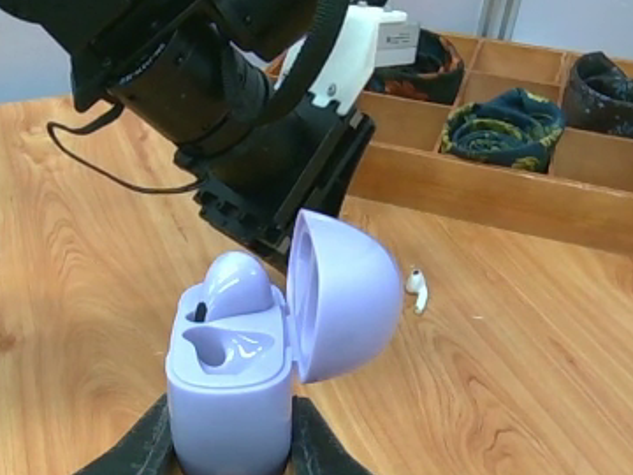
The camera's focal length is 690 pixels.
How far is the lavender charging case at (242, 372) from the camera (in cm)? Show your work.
True size ≈ 4.7 cm
Edge pixels: (177, 455), (356, 229)
Apparent size = √((356 - 177)² + (455 - 229)²) = 288 px
Distance = focal length × true size / apparent size = 690 × 4.7 / 288 = 11.3 cm
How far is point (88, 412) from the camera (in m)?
0.386
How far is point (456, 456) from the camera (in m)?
0.369
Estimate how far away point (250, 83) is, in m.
0.329
